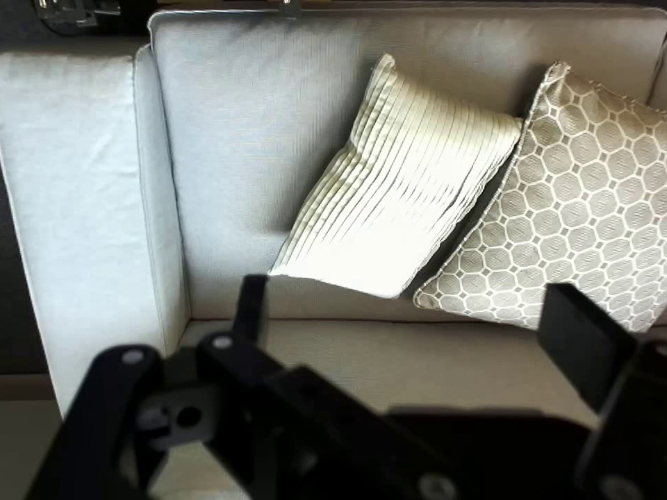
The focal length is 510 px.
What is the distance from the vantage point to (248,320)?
12.8cm

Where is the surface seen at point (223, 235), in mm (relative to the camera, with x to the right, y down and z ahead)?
(-215, -29, 979)

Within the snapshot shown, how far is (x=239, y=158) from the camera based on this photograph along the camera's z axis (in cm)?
91.4

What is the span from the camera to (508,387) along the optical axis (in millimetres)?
1008

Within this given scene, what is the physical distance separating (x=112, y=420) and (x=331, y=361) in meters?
0.97

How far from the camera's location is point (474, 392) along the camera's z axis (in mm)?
992

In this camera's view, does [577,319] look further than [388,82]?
No

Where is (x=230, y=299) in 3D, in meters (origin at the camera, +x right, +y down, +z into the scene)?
(-0.218, 0.105, 1.060)

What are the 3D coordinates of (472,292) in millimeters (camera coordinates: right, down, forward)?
(255, 78, 962)

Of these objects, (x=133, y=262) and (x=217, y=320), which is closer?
(x=133, y=262)

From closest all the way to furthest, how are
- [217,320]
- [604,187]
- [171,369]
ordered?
1. [171,369]
2. [604,187]
3. [217,320]

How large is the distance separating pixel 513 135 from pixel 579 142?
100 mm

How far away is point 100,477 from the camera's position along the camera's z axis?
0.249ft

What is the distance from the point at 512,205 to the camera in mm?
897

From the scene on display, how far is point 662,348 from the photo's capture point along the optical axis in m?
0.12

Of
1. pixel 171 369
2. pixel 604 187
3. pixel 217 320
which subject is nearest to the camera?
pixel 171 369

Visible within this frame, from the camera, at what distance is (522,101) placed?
922mm

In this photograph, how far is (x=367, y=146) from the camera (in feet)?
2.75

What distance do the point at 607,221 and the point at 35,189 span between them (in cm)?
94.6

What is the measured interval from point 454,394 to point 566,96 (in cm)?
55.9

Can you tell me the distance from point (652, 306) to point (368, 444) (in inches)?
43.07

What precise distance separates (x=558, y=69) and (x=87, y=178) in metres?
0.79

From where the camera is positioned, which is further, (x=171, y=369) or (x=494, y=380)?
(x=494, y=380)
